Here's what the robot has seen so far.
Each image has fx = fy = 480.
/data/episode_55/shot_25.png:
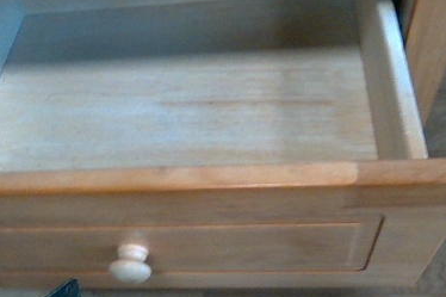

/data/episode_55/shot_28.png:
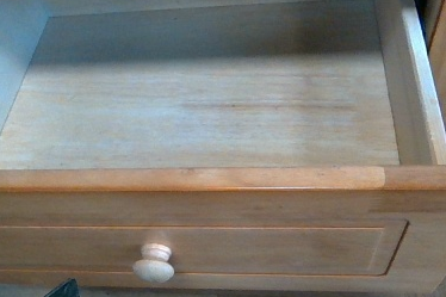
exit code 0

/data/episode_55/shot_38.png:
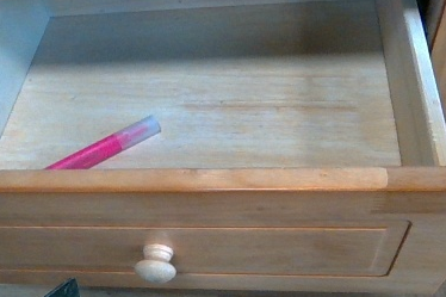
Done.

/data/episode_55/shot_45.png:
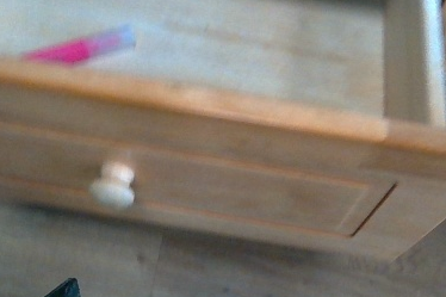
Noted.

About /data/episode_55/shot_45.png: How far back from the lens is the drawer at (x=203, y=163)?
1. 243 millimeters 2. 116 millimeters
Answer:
1.
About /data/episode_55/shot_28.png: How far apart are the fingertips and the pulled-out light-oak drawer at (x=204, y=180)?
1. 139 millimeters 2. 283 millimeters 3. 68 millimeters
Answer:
1.
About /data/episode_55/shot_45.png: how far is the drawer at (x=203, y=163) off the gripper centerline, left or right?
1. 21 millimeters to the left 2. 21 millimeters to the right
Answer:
1.
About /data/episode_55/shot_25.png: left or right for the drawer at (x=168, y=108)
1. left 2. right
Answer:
1.
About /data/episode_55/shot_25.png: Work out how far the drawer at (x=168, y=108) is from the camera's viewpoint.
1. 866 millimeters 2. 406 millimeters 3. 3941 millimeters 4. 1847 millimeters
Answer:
2.
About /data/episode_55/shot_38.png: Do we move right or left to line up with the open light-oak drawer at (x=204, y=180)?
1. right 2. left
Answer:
2.
